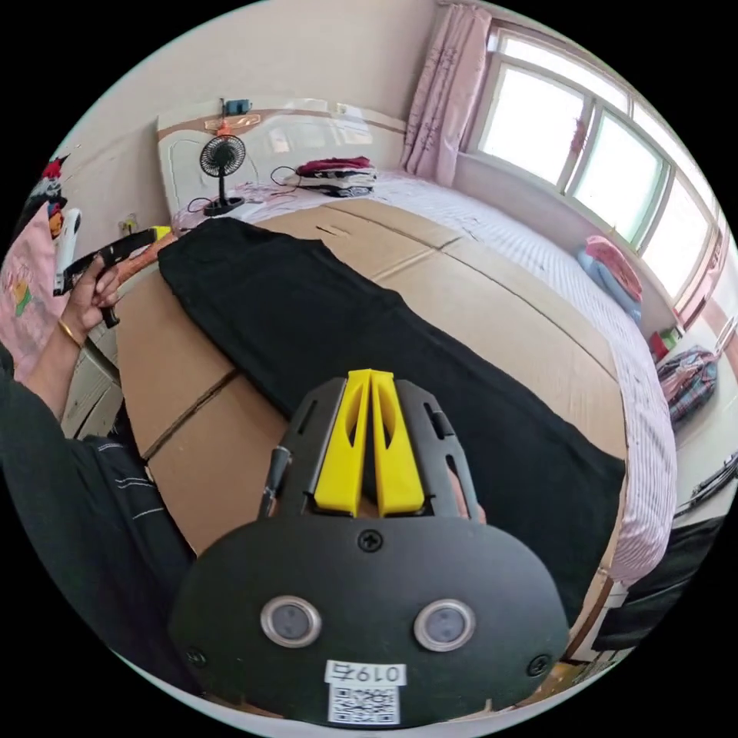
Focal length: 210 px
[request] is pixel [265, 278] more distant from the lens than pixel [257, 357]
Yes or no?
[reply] Yes.
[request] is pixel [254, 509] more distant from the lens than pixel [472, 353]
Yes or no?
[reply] No.
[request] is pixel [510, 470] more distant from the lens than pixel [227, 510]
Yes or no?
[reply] Yes.
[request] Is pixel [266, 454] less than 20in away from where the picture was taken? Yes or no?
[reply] Yes.
